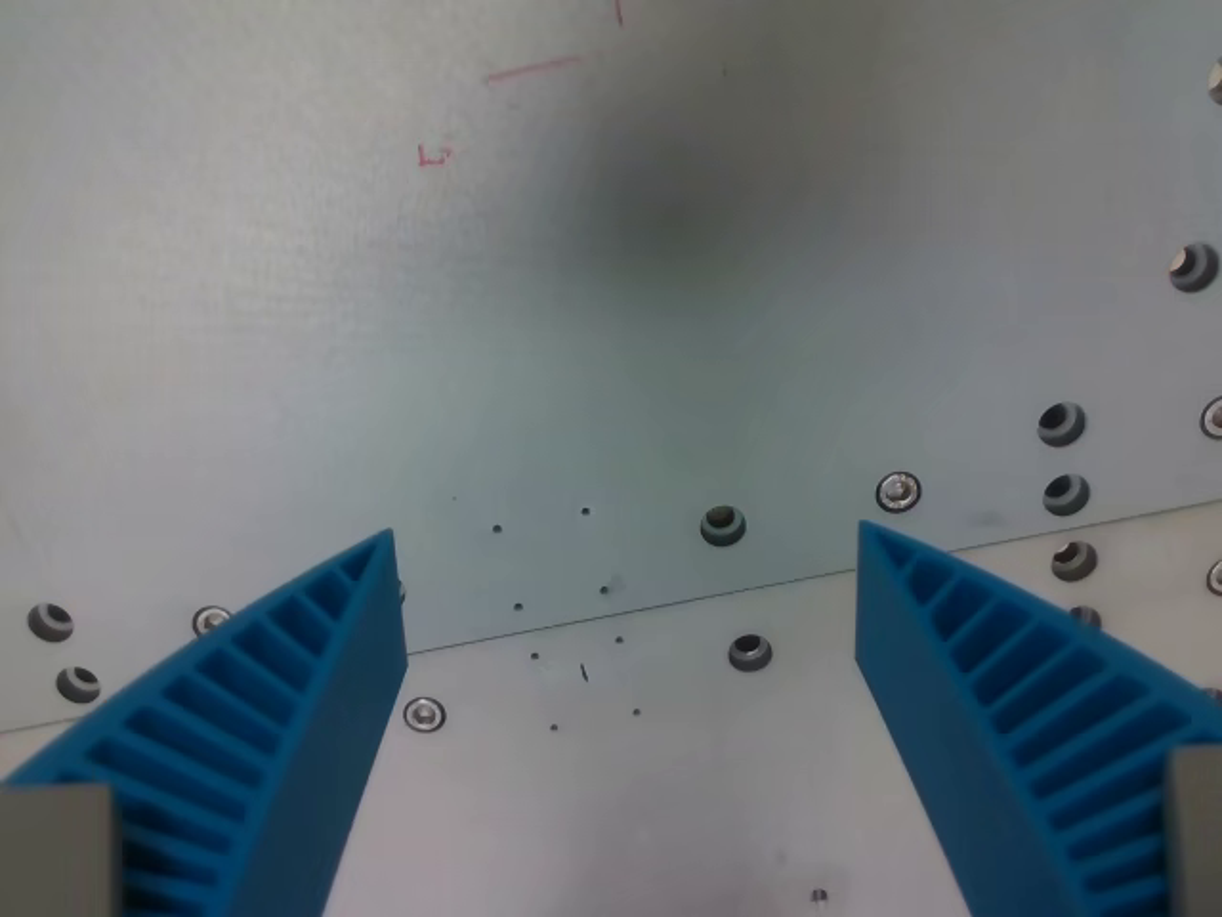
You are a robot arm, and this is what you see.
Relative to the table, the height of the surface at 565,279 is 0 millimetres.
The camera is 417 millimetres above the table.
